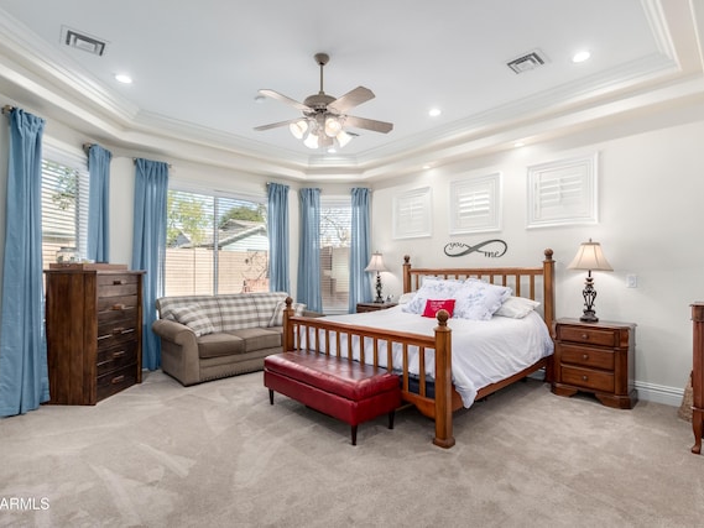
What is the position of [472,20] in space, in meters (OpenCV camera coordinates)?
(0.83, -1.69, 2.67)

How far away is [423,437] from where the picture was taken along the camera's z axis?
2.78m

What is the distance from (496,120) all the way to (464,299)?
78.7 inches

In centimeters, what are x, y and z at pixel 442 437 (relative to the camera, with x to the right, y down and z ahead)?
(61, 118, 263)

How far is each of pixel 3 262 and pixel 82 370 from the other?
43.6 inches

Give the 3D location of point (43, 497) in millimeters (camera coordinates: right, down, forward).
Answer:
(-1644, 1248, 2087)

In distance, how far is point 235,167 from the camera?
18.1 feet

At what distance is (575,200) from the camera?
4.04m

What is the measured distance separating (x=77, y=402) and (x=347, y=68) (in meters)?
3.79

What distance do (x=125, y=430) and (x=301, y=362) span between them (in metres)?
1.39

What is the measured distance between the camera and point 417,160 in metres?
5.27

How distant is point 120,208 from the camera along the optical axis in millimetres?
4657

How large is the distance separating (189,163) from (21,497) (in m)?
4.14

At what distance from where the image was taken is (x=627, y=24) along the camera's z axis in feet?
8.79

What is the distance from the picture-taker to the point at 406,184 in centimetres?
578

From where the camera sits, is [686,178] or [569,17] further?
[686,178]

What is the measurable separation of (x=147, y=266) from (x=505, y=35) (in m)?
4.44

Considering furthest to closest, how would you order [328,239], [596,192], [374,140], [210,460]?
[328,239] → [374,140] → [596,192] → [210,460]

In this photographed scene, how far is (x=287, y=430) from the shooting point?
291 centimetres

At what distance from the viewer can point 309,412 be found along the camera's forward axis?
328cm

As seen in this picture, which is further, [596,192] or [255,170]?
[255,170]

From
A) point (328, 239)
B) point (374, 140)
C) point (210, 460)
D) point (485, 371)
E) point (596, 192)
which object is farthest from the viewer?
point (328, 239)

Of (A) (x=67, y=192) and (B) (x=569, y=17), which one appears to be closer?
(B) (x=569, y=17)
